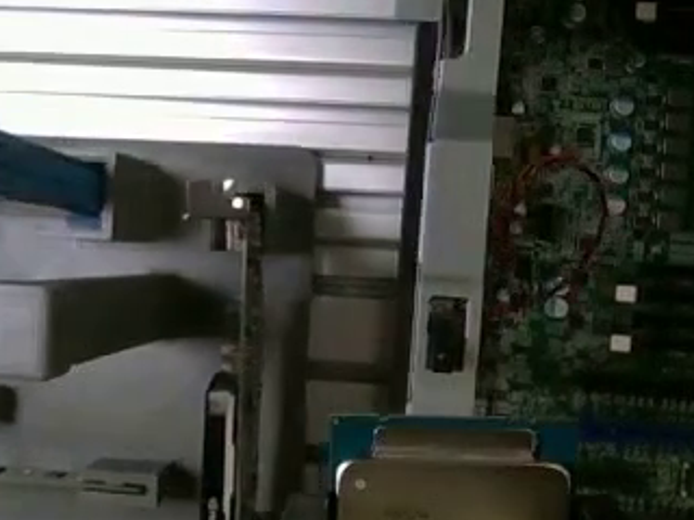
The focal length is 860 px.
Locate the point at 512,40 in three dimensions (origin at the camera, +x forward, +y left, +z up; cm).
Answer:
(37.0, -7.2, 9.6)

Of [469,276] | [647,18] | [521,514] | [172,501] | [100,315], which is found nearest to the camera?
[521,514]

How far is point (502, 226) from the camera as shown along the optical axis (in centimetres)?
36.5

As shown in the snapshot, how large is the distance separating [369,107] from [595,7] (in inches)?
4.22

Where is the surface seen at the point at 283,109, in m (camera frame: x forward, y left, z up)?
(0.395, 0.029, 0.069)

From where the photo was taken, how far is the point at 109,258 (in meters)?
0.396

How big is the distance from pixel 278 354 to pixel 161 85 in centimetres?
13.6

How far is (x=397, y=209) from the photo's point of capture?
388mm

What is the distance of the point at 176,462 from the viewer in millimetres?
390

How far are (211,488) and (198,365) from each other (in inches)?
3.17

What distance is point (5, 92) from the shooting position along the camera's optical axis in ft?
1.354

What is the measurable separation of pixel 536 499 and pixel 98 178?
0.275 metres

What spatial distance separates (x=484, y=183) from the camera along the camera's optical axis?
0.219 metres

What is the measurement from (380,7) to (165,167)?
123 millimetres

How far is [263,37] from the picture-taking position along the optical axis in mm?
395

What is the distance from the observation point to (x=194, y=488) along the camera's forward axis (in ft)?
1.267

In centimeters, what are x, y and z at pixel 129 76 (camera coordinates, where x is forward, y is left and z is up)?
(40.4, 10.1, 8.5)

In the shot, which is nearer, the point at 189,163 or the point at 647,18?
the point at 647,18

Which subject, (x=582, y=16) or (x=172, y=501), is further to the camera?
(x=172, y=501)

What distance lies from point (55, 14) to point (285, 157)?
0.130m

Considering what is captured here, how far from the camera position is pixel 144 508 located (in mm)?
376

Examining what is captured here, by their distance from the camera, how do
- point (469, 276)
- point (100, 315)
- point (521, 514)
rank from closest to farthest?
point (521, 514)
point (469, 276)
point (100, 315)
